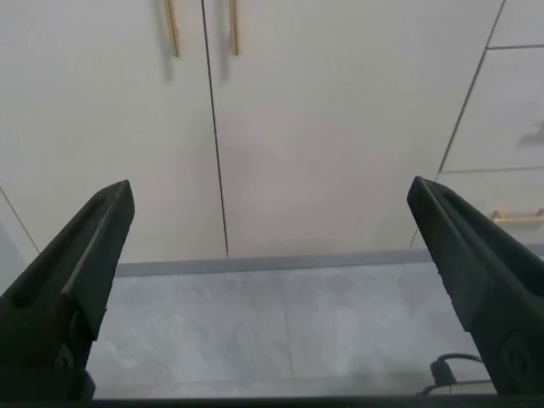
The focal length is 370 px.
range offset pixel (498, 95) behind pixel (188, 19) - 13.0cm
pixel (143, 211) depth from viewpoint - 70.3cm
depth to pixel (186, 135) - 60.5cm
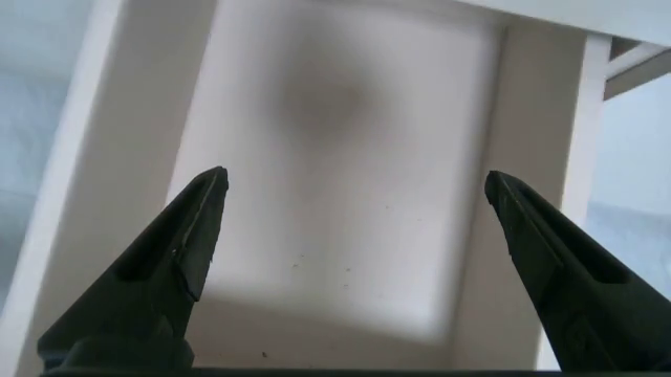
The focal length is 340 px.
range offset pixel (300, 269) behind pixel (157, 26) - 8.9cm
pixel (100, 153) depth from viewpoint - 25.6cm
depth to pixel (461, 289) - 35.6cm
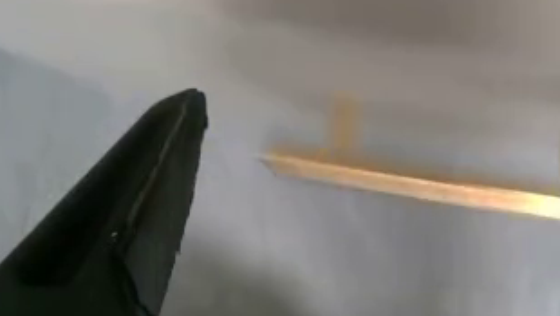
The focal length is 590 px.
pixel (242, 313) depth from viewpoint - 71.7cm
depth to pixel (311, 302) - 69.4cm
